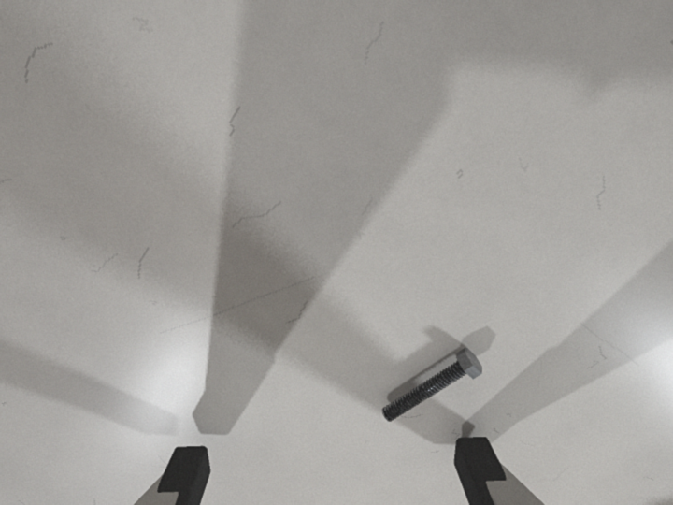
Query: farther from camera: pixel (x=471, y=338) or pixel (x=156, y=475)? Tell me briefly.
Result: Probably pixel (x=156, y=475).
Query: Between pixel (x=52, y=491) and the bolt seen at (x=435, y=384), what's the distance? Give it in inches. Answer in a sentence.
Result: I get 5.0 inches.
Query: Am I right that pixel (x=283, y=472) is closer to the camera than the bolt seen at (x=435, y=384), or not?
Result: no
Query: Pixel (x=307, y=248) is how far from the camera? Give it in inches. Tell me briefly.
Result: Estimated at 3.3 inches.
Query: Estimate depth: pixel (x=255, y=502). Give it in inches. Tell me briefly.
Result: Roughly 5.0 inches from the viewpoint.
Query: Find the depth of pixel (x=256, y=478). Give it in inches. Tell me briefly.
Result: Around 4.7 inches.
